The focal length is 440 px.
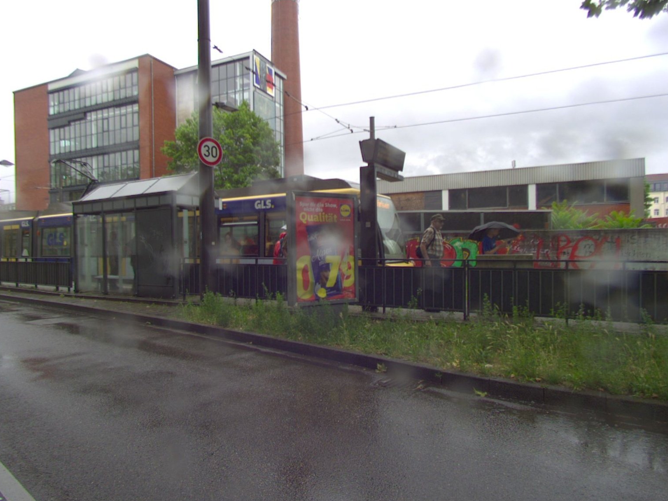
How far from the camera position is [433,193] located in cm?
2363

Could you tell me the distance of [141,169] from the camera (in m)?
37.0

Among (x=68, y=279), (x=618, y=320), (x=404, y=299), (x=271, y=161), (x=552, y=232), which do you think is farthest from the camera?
(x=271, y=161)

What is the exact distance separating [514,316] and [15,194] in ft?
171

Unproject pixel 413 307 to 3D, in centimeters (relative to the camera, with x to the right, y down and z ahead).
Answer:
(136, 96, 773)

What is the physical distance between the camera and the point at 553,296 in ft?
22.4

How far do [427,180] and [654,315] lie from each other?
62.4 ft

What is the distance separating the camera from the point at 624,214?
1708cm

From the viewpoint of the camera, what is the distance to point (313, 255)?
285 inches

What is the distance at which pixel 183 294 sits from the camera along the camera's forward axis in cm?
1005

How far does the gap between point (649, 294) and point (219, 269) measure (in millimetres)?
7577

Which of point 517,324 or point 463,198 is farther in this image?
point 463,198

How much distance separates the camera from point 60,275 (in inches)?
494

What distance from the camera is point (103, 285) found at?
1145 cm

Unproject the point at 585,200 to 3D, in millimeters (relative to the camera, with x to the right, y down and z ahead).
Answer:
(11782, -2296, 21470)

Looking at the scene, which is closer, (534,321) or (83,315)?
(534,321)

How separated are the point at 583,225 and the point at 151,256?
1507cm

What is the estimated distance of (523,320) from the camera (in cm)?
642

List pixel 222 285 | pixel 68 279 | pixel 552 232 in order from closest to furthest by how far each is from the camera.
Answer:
pixel 222 285 < pixel 68 279 < pixel 552 232

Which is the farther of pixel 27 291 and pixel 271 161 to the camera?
pixel 271 161

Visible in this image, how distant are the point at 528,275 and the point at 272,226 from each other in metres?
5.52

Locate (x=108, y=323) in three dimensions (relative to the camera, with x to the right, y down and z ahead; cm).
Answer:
(-494, 155, 924)

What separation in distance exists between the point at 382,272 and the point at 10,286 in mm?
13978
